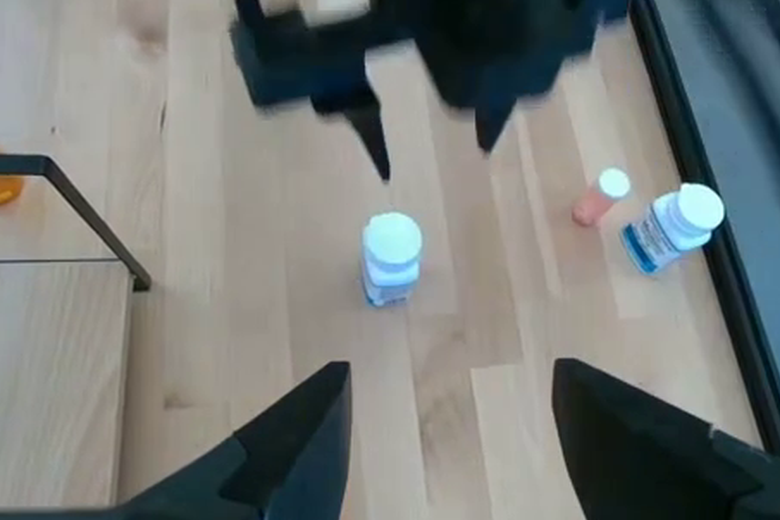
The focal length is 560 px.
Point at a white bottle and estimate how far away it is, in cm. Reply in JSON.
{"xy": [672, 231], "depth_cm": 44.8}
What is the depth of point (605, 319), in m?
0.486
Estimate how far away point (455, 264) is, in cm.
48.4
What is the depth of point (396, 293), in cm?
43.3
